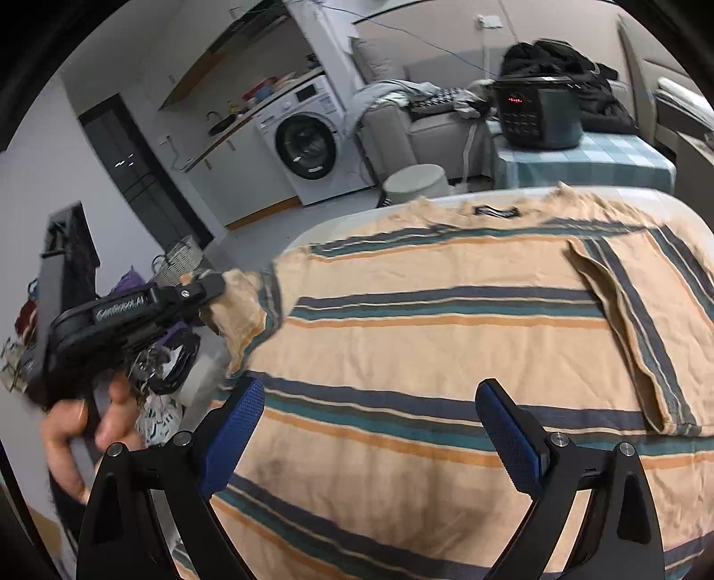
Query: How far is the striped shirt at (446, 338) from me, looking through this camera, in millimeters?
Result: Around 219 mm
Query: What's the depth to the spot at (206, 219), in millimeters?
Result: Around 2570 mm
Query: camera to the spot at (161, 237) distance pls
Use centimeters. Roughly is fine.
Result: Around 213 cm
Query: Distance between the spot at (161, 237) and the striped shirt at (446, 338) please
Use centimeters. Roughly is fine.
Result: Around 297 cm
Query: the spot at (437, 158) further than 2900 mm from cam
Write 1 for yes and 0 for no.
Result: 0
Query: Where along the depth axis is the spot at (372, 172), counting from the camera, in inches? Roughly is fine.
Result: Around 70 in
